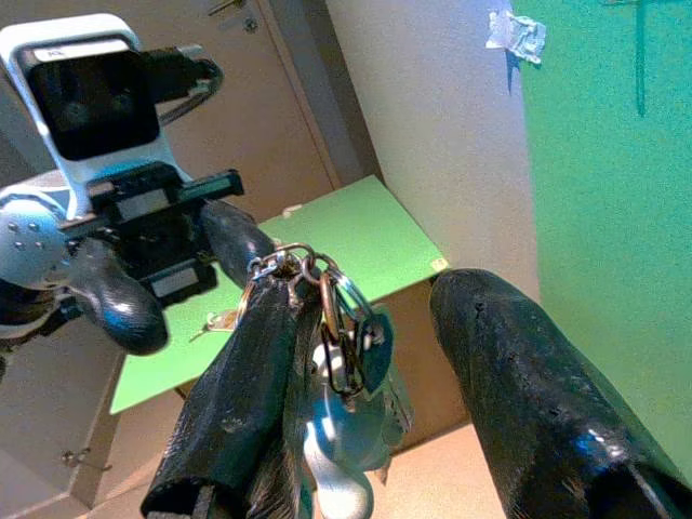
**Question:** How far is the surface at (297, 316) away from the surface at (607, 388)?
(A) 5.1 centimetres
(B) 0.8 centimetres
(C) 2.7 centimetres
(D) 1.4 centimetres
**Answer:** (A) 5.1 centimetres

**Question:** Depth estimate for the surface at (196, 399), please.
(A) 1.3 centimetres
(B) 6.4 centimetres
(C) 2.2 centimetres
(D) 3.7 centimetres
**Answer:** (B) 6.4 centimetres

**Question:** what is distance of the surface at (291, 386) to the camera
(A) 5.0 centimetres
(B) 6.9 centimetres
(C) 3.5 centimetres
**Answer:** (B) 6.9 centimetres

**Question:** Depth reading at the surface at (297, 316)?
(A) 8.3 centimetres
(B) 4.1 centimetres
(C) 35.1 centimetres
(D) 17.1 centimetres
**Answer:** (A) 8.3 centimetres

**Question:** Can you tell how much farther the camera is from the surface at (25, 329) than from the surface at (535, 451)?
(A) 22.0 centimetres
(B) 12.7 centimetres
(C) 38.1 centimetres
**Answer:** (A) 22.0 centimetres

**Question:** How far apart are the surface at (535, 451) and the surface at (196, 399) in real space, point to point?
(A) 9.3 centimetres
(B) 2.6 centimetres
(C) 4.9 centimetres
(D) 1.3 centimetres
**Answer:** (C) 4.9 centimetres

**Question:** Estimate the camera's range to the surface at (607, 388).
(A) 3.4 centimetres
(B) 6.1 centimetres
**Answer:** (B) 6.1 centimetres

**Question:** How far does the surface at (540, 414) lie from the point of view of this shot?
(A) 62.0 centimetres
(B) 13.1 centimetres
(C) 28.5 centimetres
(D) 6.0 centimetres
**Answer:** (D) 6.0 centimetres

